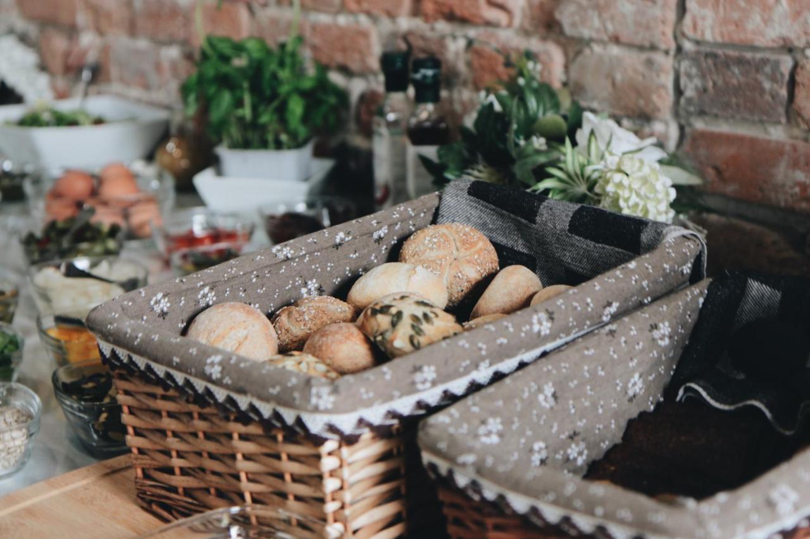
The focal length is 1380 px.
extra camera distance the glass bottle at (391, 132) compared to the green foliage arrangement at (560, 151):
28.9 centimetres.
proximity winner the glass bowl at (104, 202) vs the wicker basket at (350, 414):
The wicker basket.
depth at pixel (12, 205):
208.7 centimetres.
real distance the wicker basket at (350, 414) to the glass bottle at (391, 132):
73.6 centimetres.
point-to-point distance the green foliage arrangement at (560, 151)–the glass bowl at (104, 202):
71.6 centimetres.
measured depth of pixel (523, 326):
100.8 centimetres.
